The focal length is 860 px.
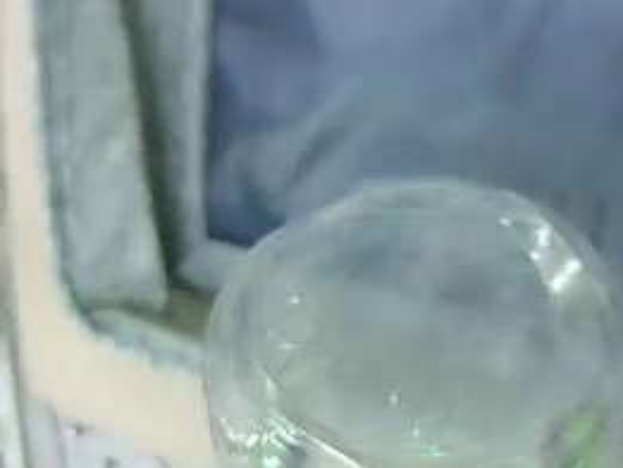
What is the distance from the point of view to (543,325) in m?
0.107

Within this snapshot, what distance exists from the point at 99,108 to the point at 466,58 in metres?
0.146

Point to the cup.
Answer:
(423,419)

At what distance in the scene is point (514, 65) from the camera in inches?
12.60

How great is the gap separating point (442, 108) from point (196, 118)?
0.368 feet

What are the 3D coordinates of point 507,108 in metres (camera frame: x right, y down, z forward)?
(0.074, -0.048, 0.327)

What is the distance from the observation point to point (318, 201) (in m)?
0.377

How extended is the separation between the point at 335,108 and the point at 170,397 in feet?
0.644

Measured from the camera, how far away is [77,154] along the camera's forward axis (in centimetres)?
34.5

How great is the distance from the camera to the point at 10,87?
1.468 ft

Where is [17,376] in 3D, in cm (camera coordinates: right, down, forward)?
(-68.0, 32.5, 194.1)

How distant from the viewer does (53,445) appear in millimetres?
1953

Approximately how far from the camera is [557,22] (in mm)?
308

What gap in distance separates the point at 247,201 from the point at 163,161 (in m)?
0.041

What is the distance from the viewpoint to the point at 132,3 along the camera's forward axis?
351mm
